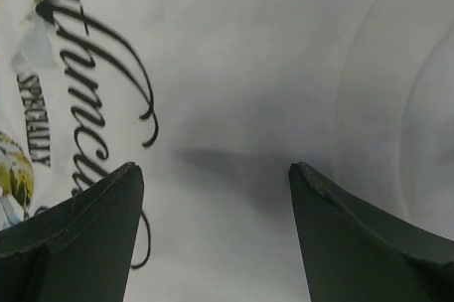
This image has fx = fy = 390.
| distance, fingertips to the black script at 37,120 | 90 mm |
